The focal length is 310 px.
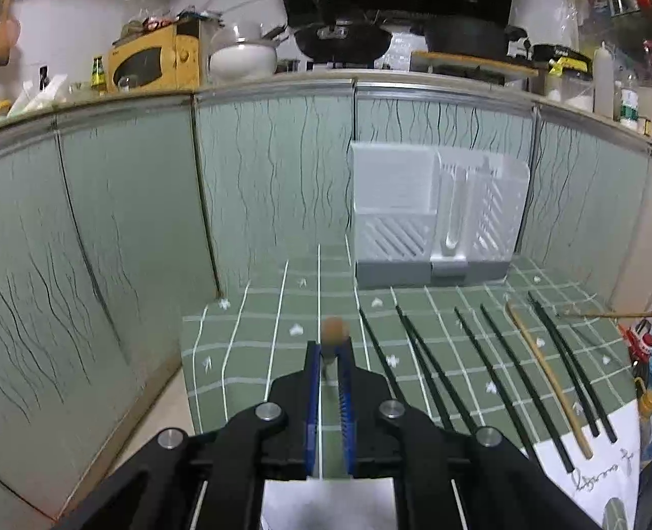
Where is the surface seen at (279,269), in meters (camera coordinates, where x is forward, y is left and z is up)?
(0.456, 0.069, -0.007)

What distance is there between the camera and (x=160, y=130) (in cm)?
65.1

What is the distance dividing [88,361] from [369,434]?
67.3 cm

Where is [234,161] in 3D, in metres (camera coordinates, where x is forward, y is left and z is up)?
(0.799, 0.250, 0.285)

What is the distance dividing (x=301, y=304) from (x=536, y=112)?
695mm

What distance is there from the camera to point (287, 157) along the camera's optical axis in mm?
767

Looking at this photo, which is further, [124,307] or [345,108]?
[345,108]

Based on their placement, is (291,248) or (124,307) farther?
(291,248)

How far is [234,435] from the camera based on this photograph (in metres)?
0.07

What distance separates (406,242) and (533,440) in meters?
0.28

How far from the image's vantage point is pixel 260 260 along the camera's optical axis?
3.078ft

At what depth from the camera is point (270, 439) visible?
72mm

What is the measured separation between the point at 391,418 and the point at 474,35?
102.9 cm

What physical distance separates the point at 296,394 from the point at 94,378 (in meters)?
0.67

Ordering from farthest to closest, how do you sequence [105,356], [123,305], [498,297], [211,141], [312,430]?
[211,141], [123,305], [105,356], [498,297], [312,430]

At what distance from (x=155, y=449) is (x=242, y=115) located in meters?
0.82

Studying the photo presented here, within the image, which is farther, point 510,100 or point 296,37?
point 296,37

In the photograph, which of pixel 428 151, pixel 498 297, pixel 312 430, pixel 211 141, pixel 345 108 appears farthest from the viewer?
pixel 211 141

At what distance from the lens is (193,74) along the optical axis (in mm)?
864

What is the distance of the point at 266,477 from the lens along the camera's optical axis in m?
0.06

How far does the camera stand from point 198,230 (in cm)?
88.7

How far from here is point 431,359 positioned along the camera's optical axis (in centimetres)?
29.6

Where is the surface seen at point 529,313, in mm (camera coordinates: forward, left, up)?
(357, -277, -64)
